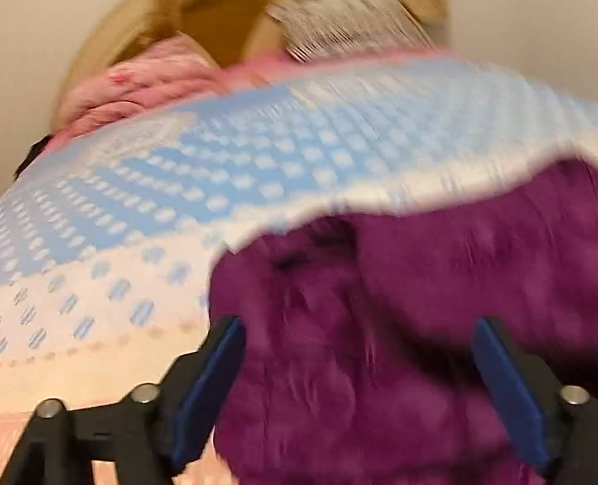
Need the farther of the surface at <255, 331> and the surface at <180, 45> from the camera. surface at <180, 45>
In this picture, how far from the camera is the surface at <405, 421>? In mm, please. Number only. 185
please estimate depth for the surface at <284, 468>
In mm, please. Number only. 174
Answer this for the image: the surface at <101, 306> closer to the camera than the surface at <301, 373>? Nope.
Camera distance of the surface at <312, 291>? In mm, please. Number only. 281
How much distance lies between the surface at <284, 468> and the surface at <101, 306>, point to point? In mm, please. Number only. 269
